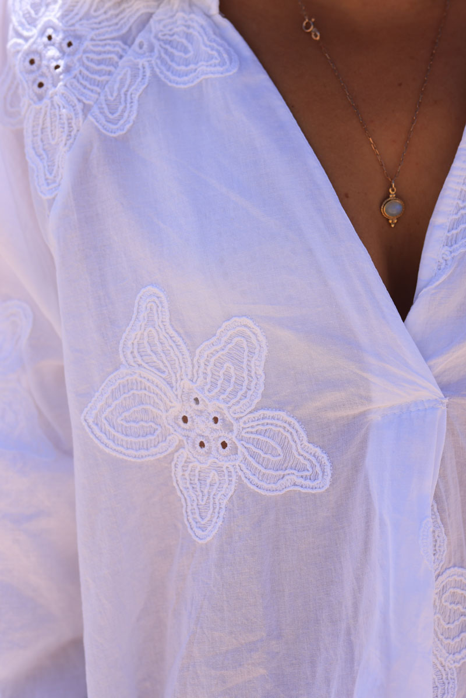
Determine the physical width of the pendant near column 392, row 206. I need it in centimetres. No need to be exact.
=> 1 cm
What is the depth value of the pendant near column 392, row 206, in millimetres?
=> 416 mm
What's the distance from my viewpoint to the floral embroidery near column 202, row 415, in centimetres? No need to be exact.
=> 38 cm
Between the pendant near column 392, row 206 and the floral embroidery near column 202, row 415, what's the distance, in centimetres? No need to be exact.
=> 12 cm
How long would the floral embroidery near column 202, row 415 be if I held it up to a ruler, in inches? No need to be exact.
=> 4 in
